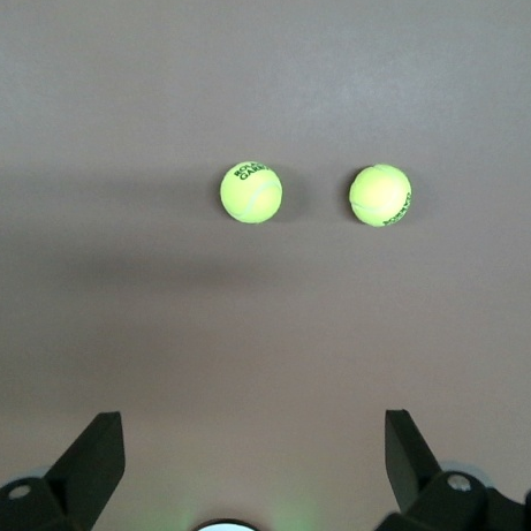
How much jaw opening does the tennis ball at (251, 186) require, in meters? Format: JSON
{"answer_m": 0.065}
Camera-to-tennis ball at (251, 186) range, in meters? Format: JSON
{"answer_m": 0.465}
